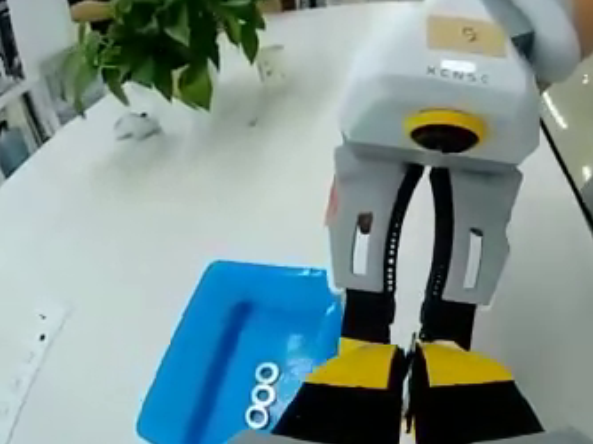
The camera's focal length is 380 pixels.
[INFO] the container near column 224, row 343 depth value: 12.4 in
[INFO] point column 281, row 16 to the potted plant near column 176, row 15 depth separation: 40.7 in
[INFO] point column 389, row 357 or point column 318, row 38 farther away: point column 318, row 38
